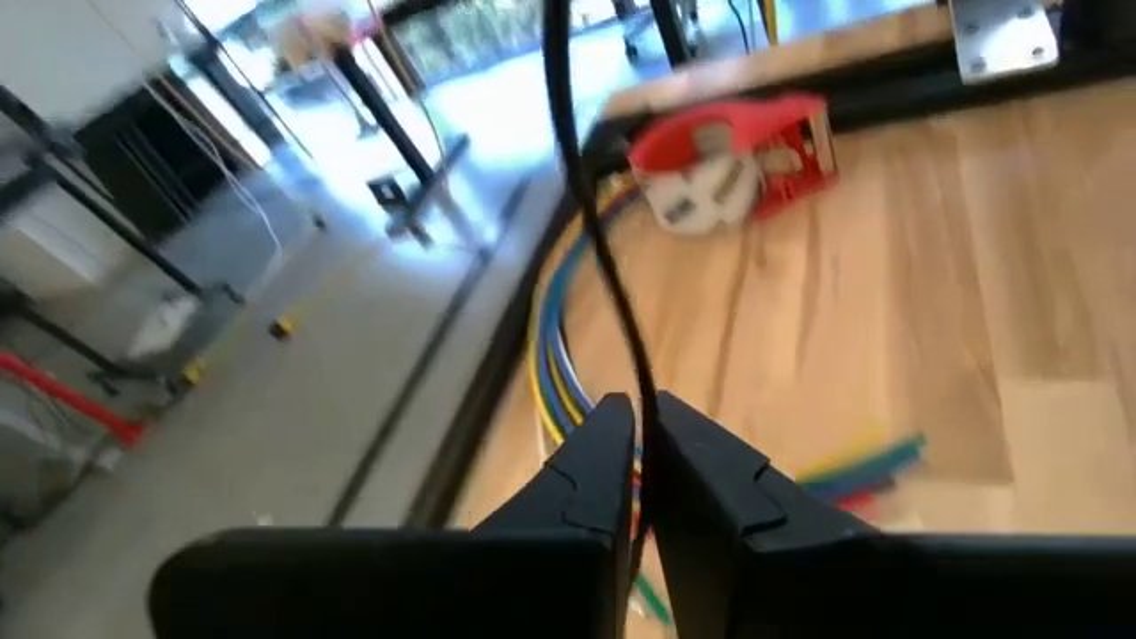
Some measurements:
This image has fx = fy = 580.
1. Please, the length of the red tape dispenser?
13 centimetres.
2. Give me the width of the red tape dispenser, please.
8 centimetres.
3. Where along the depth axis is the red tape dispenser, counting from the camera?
38 centimetres.
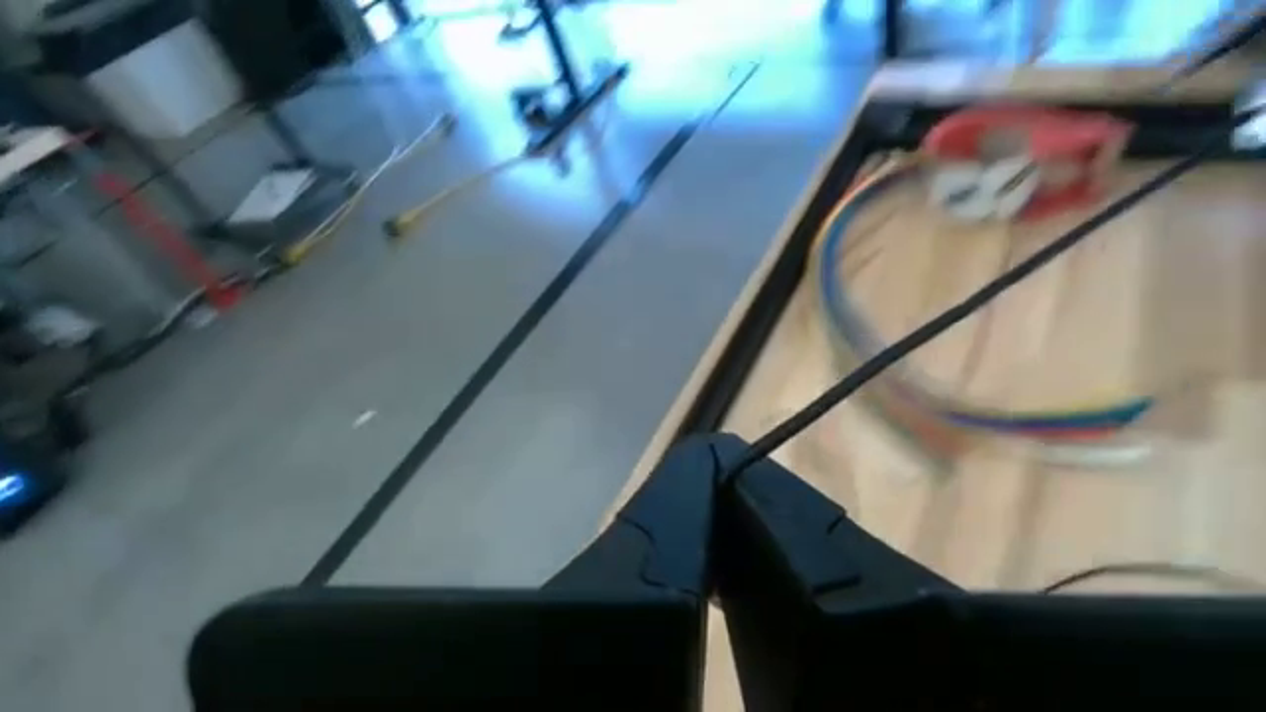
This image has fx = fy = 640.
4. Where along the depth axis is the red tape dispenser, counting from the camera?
49 centimetres.
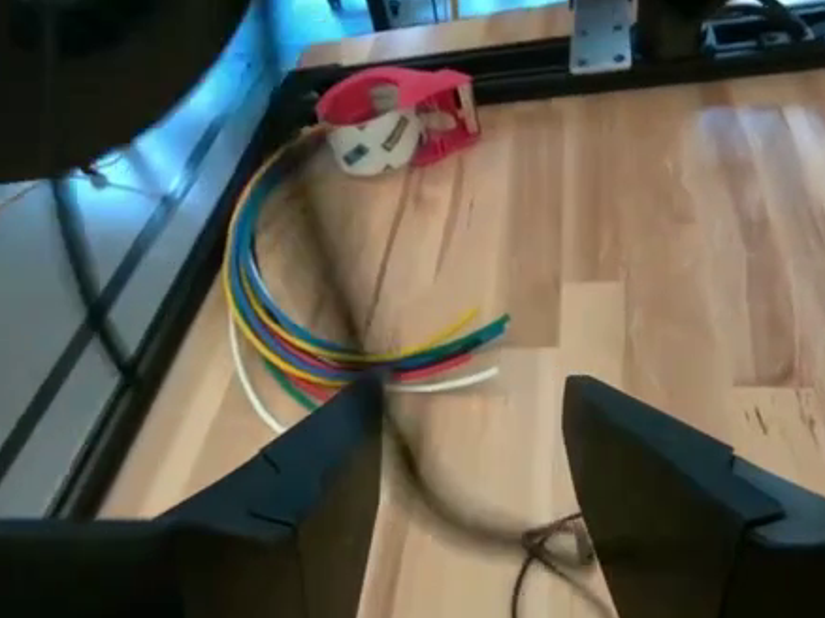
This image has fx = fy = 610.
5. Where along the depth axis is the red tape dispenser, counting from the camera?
49 centimetres.
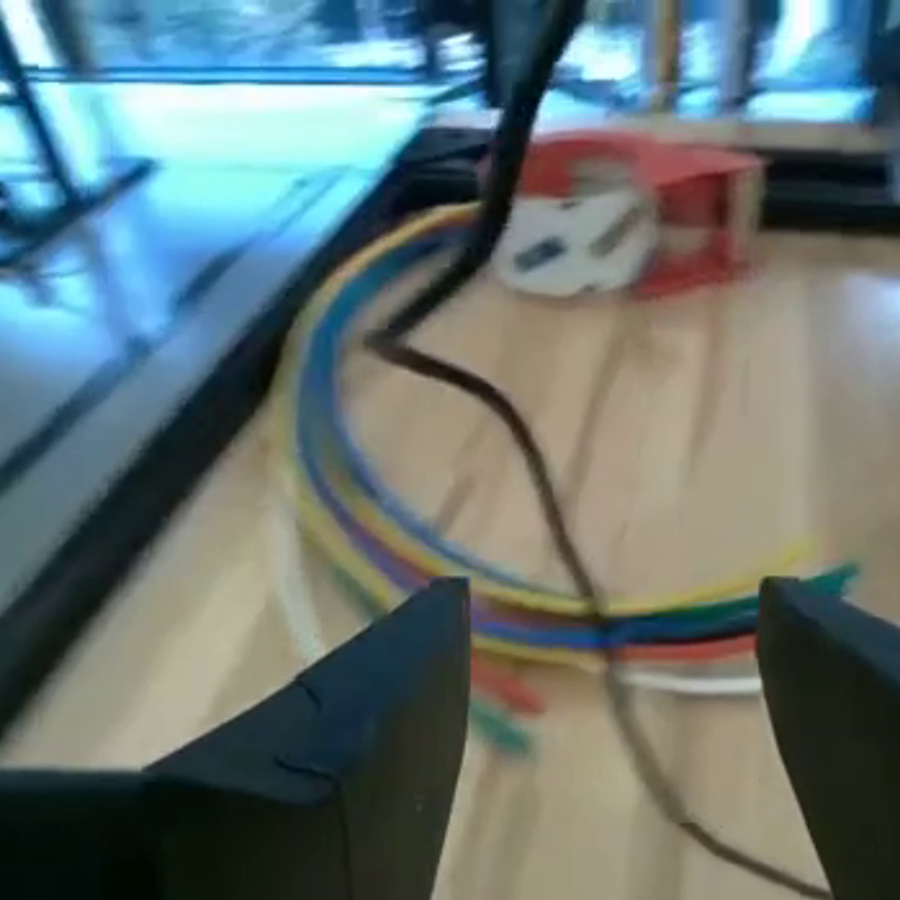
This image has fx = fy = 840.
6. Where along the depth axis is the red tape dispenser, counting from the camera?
39 centimetres.
